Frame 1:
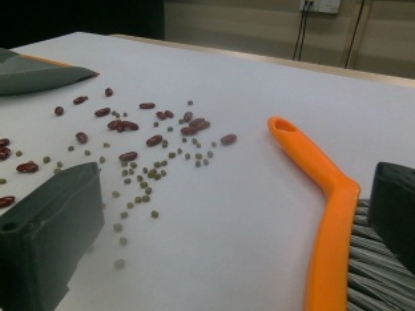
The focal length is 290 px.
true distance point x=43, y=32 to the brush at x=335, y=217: 120.6cm
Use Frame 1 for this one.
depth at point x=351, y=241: 16.6cm
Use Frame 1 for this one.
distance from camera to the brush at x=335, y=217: 16.5cm
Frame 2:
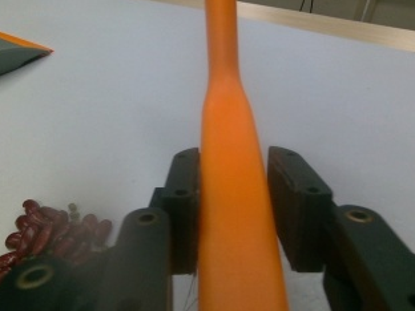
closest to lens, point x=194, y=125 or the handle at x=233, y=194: the handle at x=233, y=194
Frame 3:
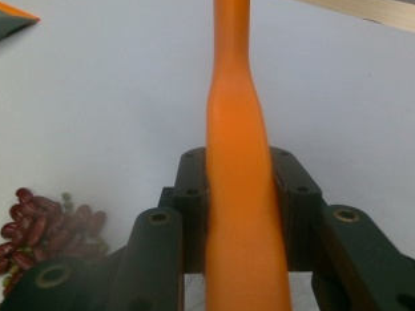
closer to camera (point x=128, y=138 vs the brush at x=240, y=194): the brush at x=240, y=194
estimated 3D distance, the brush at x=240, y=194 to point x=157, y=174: 10.4cm
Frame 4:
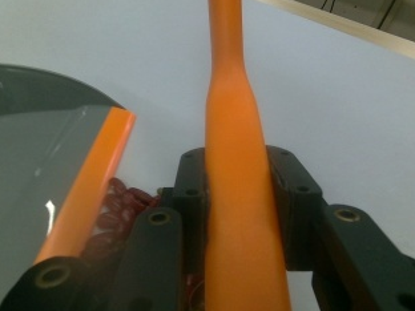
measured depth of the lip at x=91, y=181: 16.3cm
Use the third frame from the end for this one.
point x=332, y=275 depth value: 6.7cm
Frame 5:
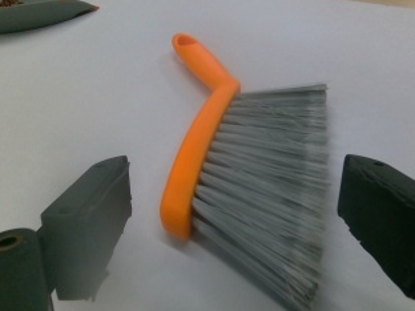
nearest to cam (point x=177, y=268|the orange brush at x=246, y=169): point x=177, y=268
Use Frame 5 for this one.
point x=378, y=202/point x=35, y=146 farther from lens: point x=35, y=146
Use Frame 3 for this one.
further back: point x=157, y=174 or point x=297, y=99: point x=297, y=99
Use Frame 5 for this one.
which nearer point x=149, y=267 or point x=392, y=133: point x=149, y=267
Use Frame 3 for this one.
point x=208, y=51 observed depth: 25.4cm
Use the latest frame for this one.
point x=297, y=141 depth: 17.4cm
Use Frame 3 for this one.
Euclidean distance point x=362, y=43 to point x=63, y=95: 25.9cm
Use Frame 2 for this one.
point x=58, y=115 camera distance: 23.5cm
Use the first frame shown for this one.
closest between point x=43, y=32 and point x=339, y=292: point x=339, y=292
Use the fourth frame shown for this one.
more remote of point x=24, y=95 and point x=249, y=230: point x=24, y=95
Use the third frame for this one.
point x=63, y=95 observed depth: 22.5cm
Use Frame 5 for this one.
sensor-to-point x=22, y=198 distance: 16.4cm
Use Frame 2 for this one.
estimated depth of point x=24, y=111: 24.1cm
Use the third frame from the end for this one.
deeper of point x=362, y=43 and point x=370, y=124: point x=362, y=43
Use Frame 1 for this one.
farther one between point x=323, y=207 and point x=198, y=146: point x=198, y=146
